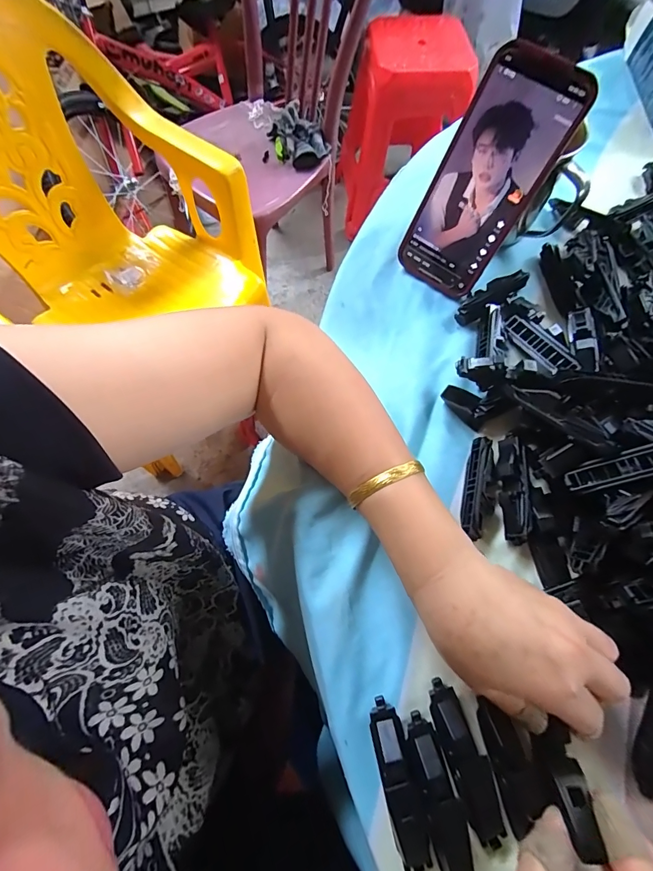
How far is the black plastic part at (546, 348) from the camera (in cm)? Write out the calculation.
Edge pixels: (512, 315), (576, 370)
Physical size across the line of sight ≈ 7.0 cm
Size in pixels = sqrt((576 - 512)^2 + (370 - 315)^2) = 84 px
Focal length ≈ 390 px
Depth = focal length * physical size / size in pixels = 390 * 7.0 / 84 = 32.5 cm
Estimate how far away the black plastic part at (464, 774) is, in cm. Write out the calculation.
Edge pixels: (436, 678), (498, 848)
Physical size across the line of sight ≈ 10.6 cm
Size in pixels = sqrt((498 - 436)^2 + (848 - 678)^2) = 181 px
Depth = focal length * physical size / size in pixels = 390 * 10.6 / 181 = 22.8 cm
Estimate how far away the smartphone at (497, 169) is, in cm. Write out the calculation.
Edge pixels: (559, 54), (421, 280)
Physical size across the line of sight ≈ 21.3 cm
Size in pixels = sqrt((559 - 421)^2 + (280 - 54)^2) = 265 px
Depth = focal length * physical size / size in pixels = 390 * 21.3 / 265 = 31.3 cm
